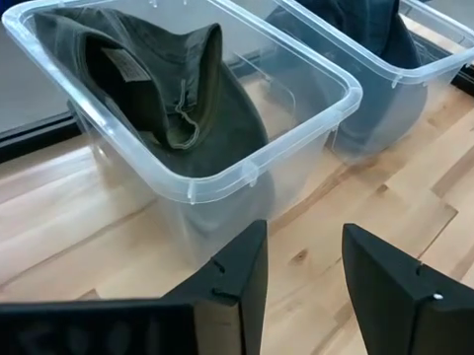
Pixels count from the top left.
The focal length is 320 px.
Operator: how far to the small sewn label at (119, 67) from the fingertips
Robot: Roughly 198 mm.
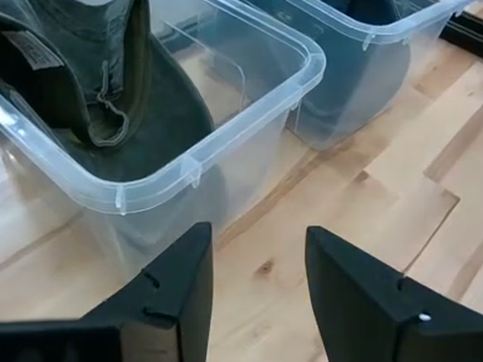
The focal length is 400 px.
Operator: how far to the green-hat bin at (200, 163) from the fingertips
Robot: Roughly 96 mm.
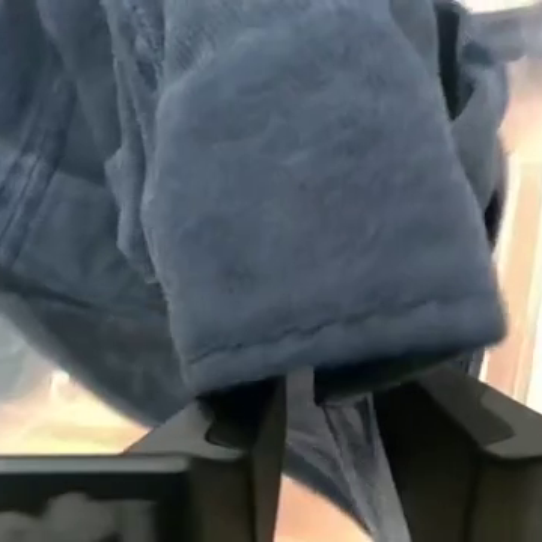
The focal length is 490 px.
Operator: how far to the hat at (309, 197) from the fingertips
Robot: Roughly 44 mm.
